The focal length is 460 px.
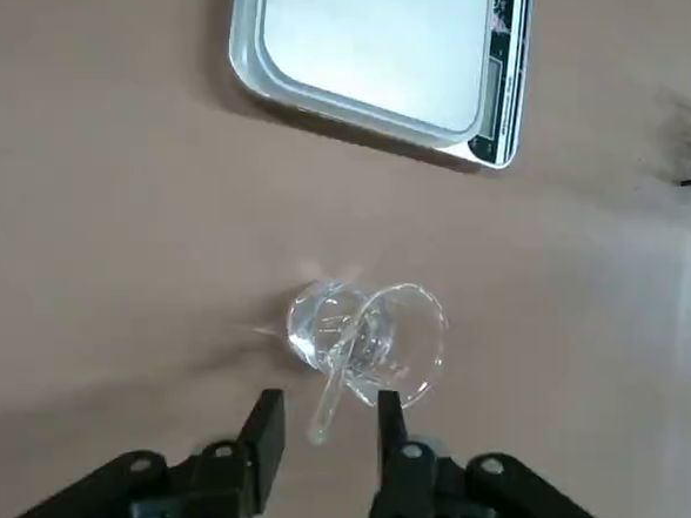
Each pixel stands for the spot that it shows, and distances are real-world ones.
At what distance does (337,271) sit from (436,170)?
10.0cm

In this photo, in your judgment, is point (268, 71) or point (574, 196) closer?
point (268, 71)

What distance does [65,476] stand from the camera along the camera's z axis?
204 mm

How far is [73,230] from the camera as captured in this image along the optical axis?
8.01 inches

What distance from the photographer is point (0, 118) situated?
0.190 meters

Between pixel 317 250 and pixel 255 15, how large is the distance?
12.2 centimetres

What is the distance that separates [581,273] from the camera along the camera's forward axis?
1.287 feet

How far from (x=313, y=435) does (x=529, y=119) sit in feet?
0.920

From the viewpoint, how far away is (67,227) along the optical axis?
0.202m

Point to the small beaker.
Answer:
(367,336)

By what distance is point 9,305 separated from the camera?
19.3cm

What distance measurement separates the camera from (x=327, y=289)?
26.5cm

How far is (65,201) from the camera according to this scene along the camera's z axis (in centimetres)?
20.2

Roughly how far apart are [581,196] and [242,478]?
38.1 cm

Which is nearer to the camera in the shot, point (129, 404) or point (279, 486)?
point (129, 404)

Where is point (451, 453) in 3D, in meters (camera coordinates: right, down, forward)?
(0.077, 0.140, 0.323)

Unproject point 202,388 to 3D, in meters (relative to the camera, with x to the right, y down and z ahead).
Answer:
(-0.073, 0.066, 0.234)

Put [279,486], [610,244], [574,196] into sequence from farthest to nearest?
1. [610,244]
2. [574,196]
3. [279,486]
